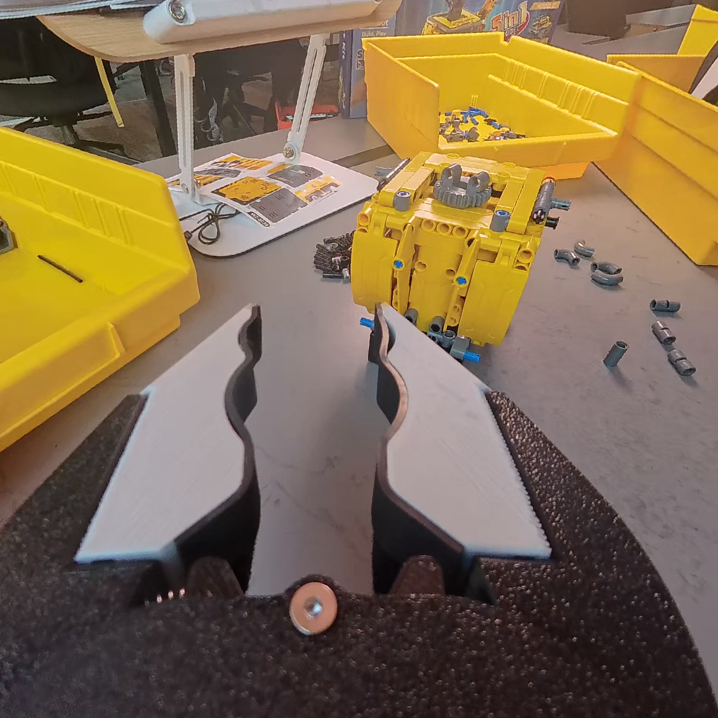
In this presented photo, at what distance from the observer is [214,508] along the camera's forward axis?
0.067m

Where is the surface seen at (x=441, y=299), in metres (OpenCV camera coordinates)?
(0.046, -0.033, 0.233)

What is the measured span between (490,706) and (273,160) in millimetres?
542

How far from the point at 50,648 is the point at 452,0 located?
753mm

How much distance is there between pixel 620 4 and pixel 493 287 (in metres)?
1.023

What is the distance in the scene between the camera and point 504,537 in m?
0.068

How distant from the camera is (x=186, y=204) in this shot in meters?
0.402

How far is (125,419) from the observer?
0.083 meters

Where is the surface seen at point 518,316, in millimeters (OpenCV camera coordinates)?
(116, -31, 309)

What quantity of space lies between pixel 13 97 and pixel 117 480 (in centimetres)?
240.2

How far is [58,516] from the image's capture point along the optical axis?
6.4 centimetres

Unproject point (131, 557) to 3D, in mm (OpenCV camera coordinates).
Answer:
(-35, 30, 60)

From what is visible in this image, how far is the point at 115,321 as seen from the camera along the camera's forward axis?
0.209 m

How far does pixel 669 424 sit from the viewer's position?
0.246 m

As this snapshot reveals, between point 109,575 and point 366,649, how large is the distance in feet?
0.126

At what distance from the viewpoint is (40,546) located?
0.194 feet

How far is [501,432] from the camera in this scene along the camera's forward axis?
0.087 meters

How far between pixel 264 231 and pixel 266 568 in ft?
0.959
